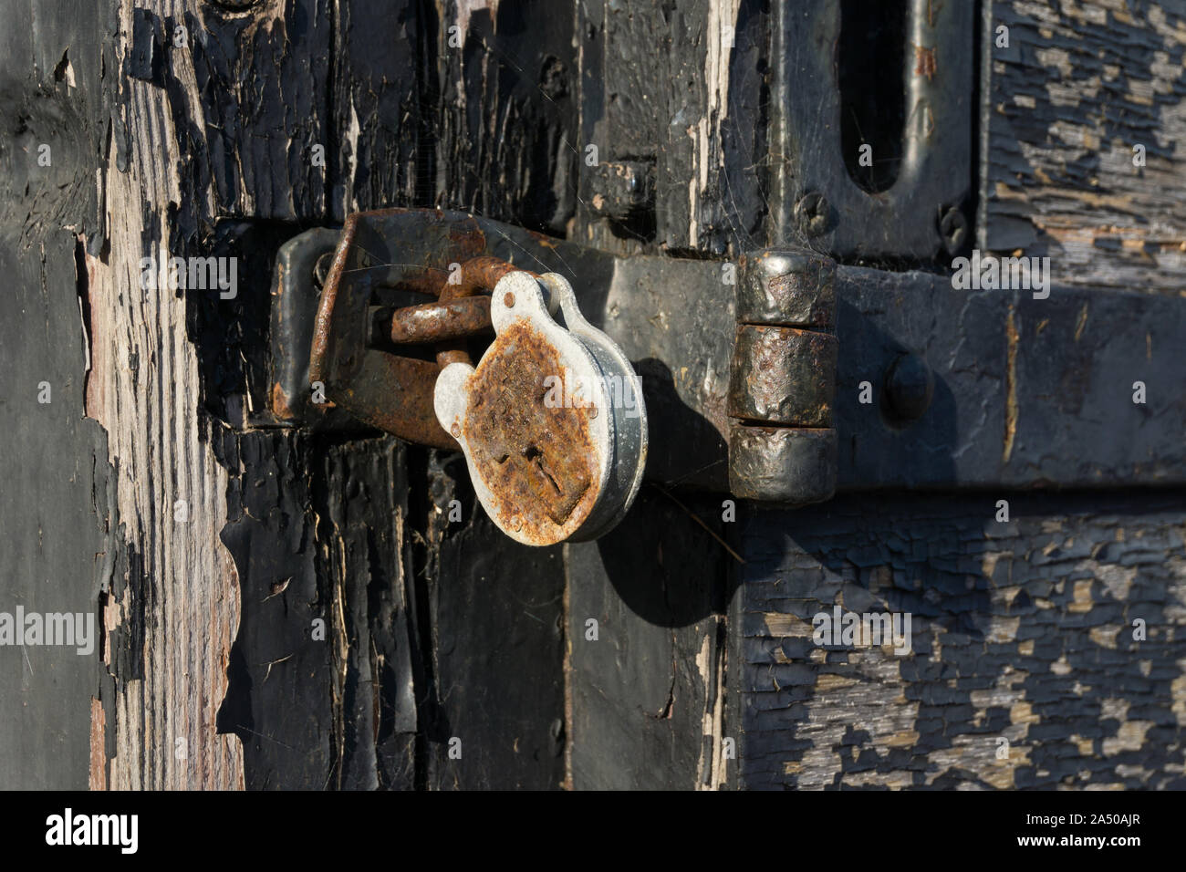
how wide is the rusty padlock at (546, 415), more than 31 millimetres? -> Yes.
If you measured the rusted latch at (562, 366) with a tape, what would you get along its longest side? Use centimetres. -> 14.0 centimetres.
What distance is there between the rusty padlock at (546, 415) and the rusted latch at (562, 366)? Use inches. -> 0.5 inches.
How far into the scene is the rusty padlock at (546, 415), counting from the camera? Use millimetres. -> 345 millimetres.
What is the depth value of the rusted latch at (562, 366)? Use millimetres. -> 341 millimetres.
